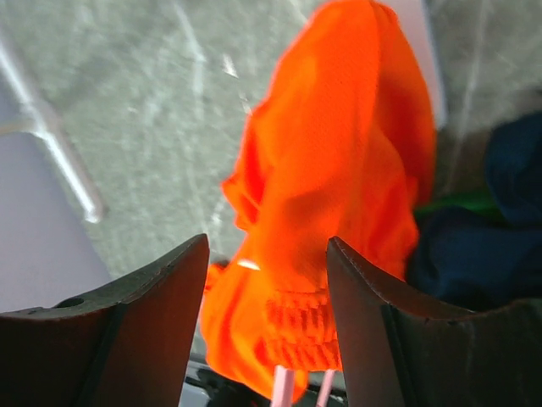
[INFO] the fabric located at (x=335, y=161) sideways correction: right by 3.3 cm
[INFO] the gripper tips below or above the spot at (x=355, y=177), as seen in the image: below
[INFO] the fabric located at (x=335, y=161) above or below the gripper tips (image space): above
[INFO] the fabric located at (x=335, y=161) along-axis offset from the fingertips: 3.7 cm
